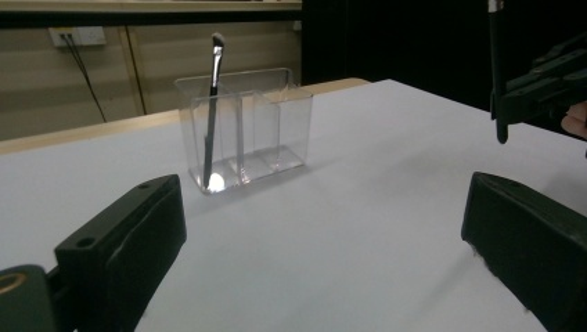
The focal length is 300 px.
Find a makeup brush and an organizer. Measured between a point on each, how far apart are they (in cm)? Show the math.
Makeup brush: at (216, 38), depth ≈ 29.7 cm
Organizer: at (262, 105), depth ≈ 28.3 cm
Offset in the image plane ≈ 8.5 cm
Depth offset = 29.7 − 28.3 = 1.4 cm
Total distance = √(offset in the image plane² + depth offset²) = √(8.5² + 1.4²) = 8.6 cm
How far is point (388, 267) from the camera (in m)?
0.24
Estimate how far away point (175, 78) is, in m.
1.48
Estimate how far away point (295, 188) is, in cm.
31.9
